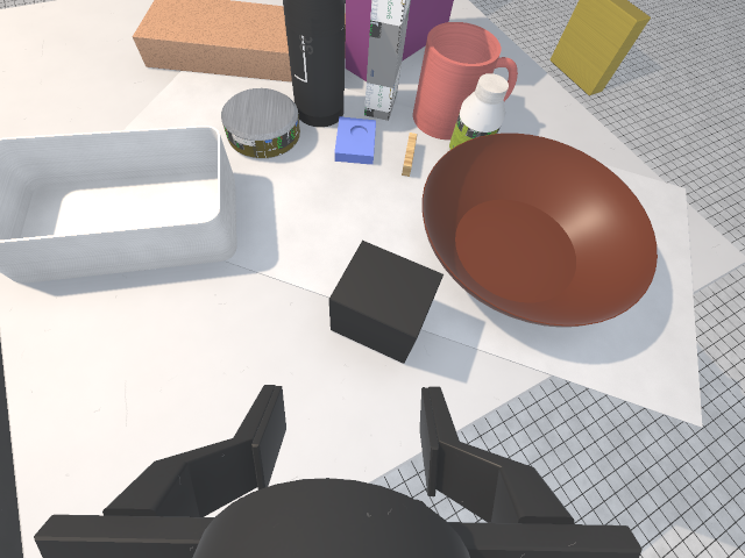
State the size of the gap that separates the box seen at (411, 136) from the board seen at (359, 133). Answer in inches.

1.4

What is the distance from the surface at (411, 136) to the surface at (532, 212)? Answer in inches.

6.5

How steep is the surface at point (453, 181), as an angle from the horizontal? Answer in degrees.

48

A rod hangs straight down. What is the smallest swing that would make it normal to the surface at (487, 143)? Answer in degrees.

68

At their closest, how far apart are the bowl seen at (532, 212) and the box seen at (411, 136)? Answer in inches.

1.9

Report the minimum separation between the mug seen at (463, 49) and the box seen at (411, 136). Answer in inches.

1.0

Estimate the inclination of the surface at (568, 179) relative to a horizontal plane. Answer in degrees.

50

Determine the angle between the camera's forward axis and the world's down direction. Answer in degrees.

29

